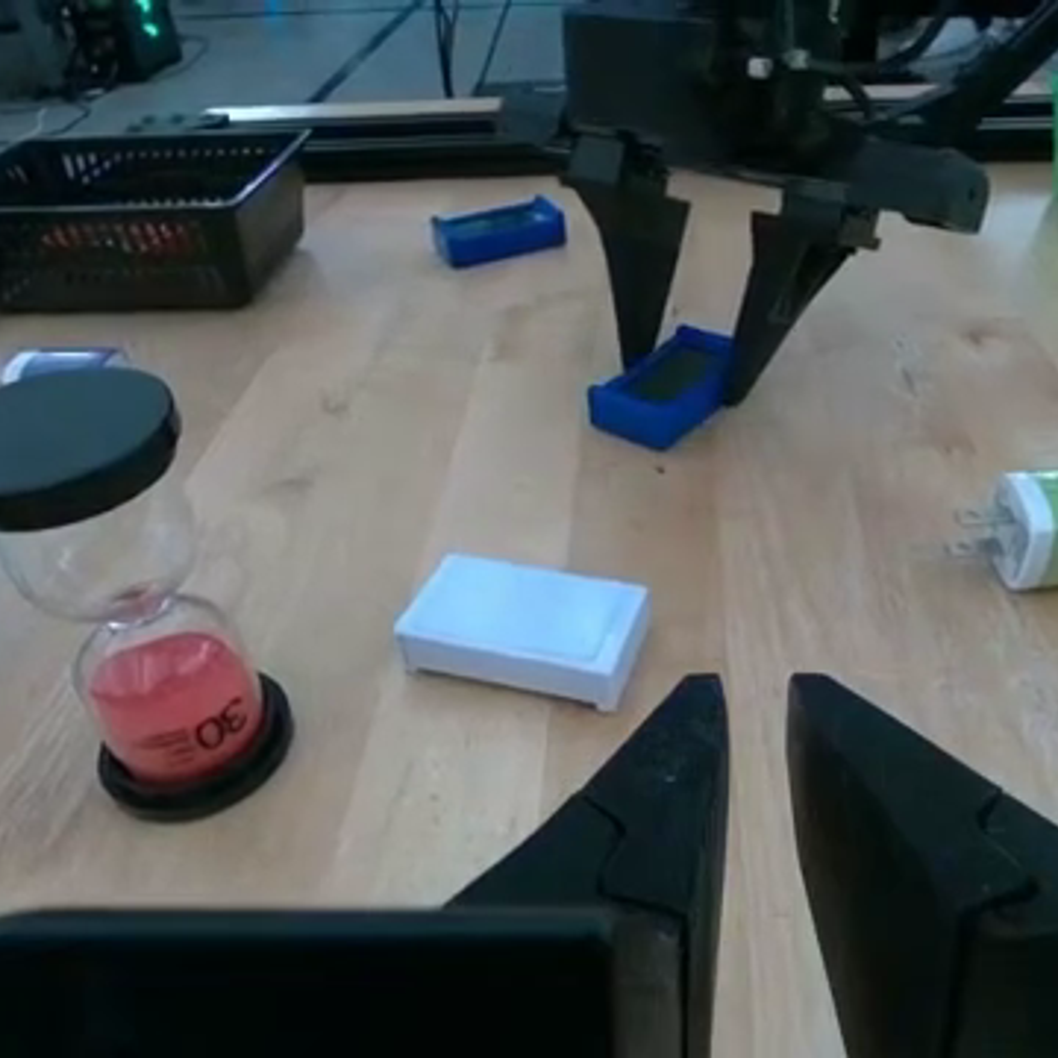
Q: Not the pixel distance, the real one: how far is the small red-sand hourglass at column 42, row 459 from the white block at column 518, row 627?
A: 115 millimeters
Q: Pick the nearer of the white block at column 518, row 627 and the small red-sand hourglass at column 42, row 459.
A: the small red-sand hourglass
